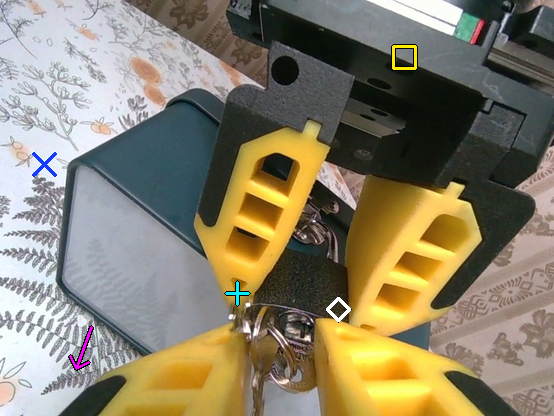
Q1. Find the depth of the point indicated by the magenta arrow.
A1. 0.186 m.

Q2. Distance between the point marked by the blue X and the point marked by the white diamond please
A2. 0.240 m.

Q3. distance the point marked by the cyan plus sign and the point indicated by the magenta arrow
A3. 0.146 m.

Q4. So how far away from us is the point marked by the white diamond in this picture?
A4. 0.101 m.

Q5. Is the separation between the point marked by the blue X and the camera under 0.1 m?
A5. No.

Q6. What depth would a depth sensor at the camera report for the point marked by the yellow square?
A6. 0.070 m.

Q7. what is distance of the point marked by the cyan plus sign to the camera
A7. 0.101 m.

